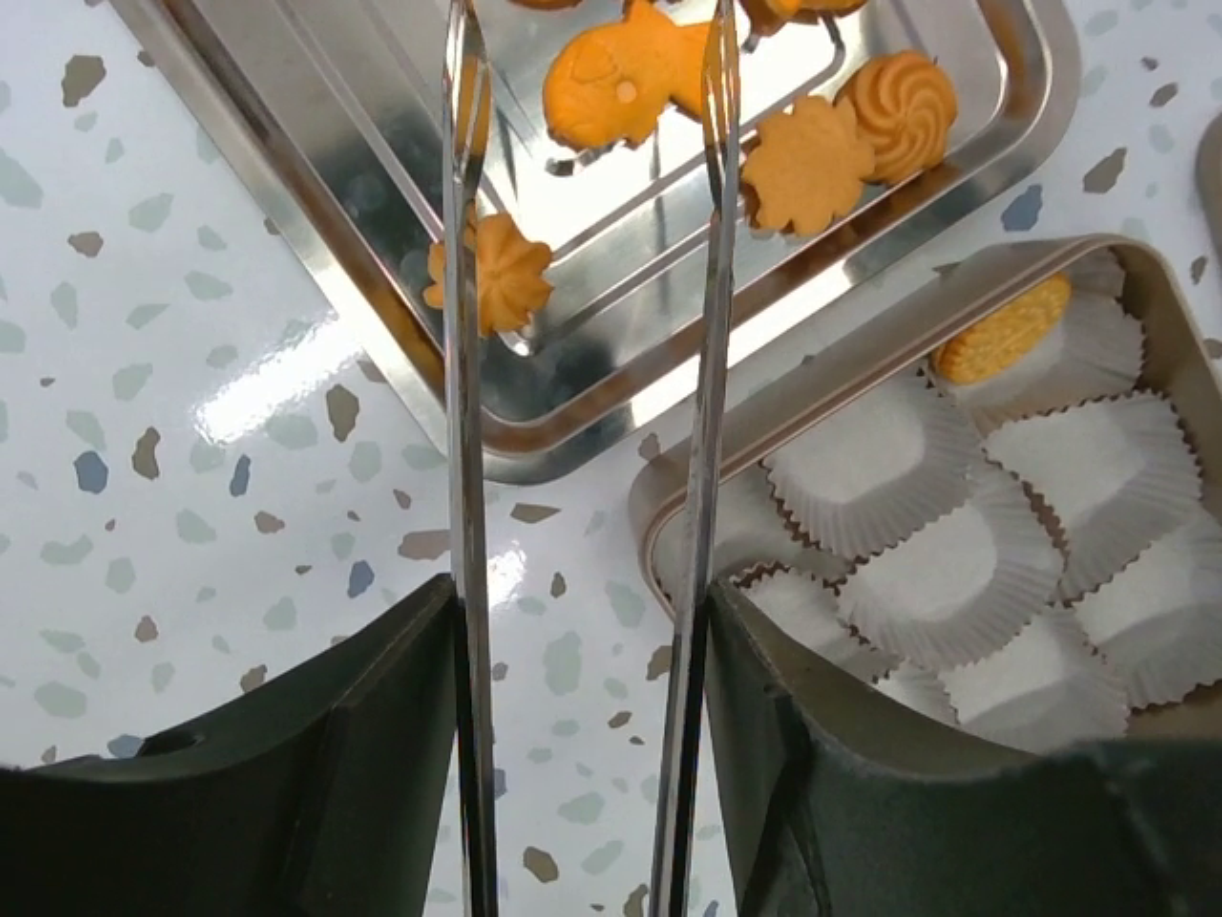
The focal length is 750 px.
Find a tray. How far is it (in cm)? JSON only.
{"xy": [316, 94], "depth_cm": 24.6}
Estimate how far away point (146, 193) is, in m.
0.25
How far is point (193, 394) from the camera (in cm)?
26.7
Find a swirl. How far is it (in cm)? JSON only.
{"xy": [902, 96], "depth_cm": 24.4}
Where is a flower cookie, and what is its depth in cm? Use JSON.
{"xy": [808, 167], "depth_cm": 24.6}
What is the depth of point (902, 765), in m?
0.06
